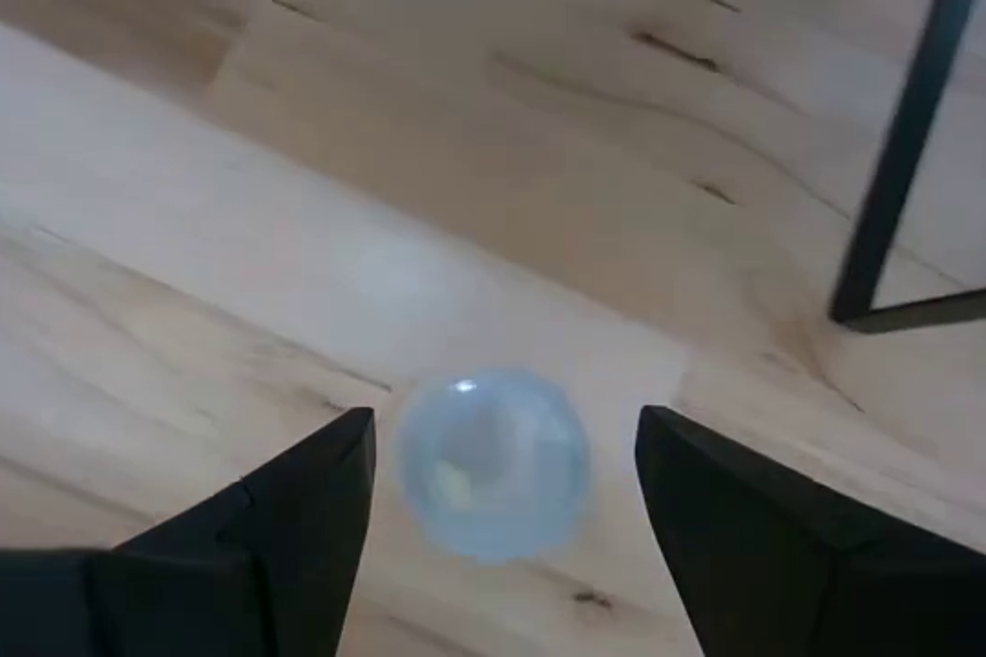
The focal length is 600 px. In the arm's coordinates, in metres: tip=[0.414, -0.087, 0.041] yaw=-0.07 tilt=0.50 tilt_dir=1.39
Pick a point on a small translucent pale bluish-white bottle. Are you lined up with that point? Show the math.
Small translucent pale bluish-white bottle: pixel (493, 455)
Where the gripper would land: (480, 426)
Gap right in the picture ≈ 0.004 m
Gap up in the picture ≈ -0.008 m
Picture right, in the arm's axes = (cos(yaw), sin(yaw)) = (cos(-0.07), sin(-0.07)) = (0.998, -0.070)
Picture up, in the arm's axes = (-sin(yaw), cos(yaw)) = (0.070, 0.998)
Move = gap right * picture right + gap up * picture up = 0.004 * (0.998, -0.070) + (-0.008) * (0.070, 0.998) = (0.003, -0.008) m
Target = tip + move = (0.414, -0.087) + (0.003, -0.008) = (0.417, -0.095) m
Distance to move = sqrt(0.003^2 + (-0.008)^2) = 0.009 m
Lined up (within 0.02 m)? 0.009 < 0.02, so yes
